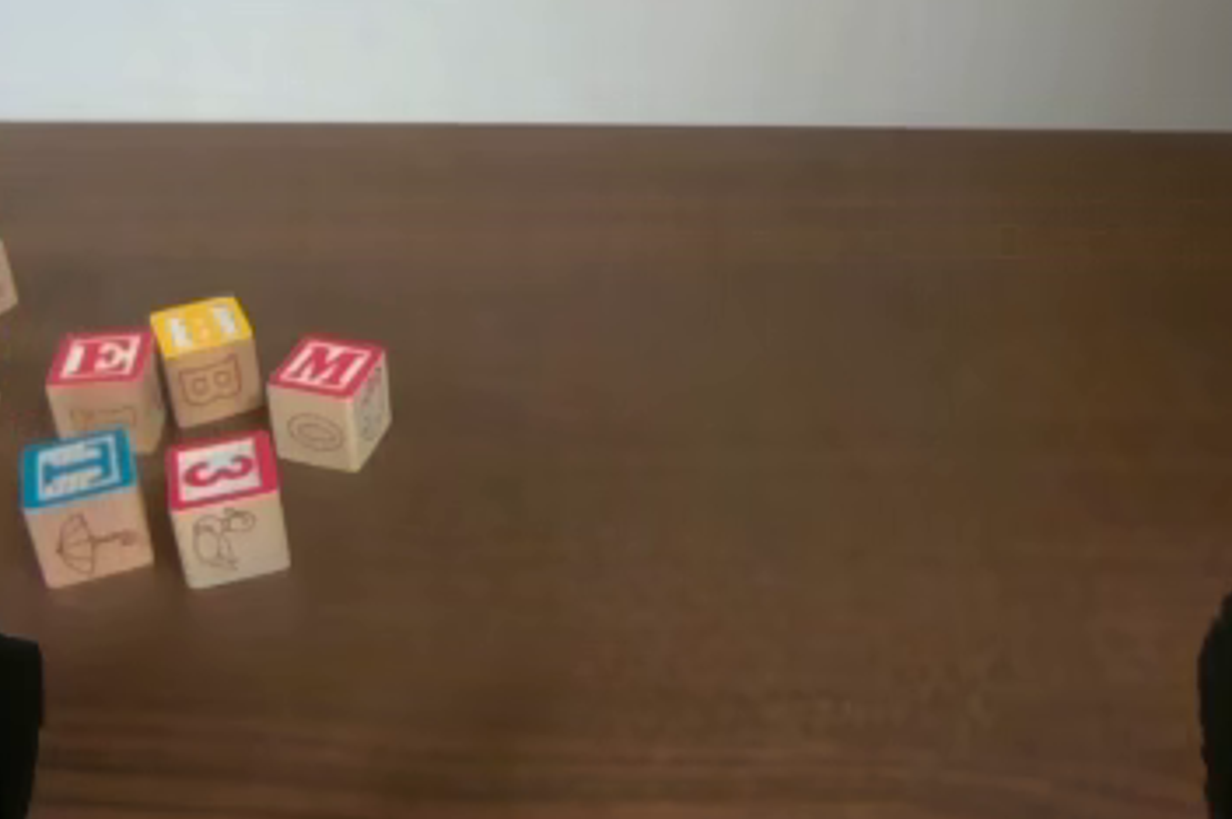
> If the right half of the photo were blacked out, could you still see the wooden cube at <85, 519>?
yes
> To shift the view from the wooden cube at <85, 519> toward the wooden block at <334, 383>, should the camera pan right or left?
right
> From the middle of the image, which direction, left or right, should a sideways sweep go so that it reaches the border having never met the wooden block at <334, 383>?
right
